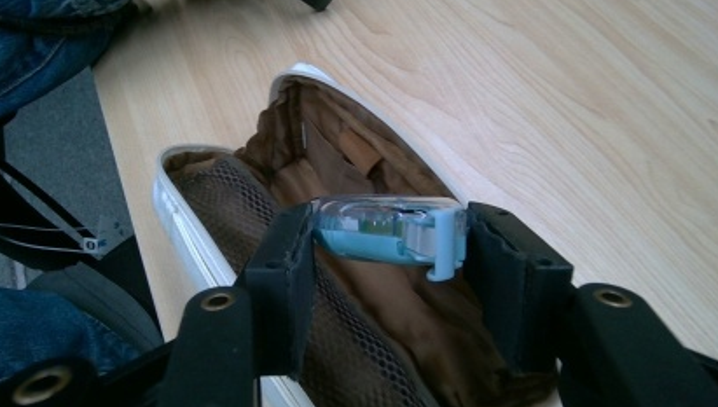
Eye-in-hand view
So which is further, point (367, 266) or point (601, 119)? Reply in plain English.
That's point (601, 119).
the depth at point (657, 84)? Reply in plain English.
It's roughly 29.8 cm from the lens.
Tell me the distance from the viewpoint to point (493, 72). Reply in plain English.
Depth: 31.5 cm.
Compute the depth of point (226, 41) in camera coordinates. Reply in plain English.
Depth: 35.4 cm.
